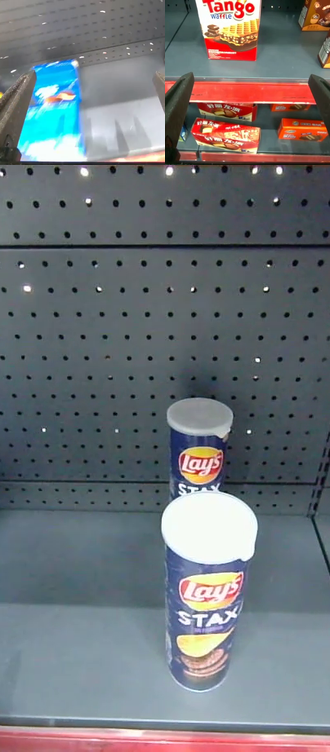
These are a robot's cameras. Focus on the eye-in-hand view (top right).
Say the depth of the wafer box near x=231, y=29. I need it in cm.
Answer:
Around 28.3 cm.
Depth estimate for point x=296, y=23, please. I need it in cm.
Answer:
Around 44.1 cm.
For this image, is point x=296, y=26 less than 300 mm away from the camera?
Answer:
No.
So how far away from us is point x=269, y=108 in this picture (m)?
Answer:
Around 0.734 m.
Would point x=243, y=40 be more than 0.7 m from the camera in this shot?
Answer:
No.
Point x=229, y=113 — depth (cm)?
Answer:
Around 66.7 cm.
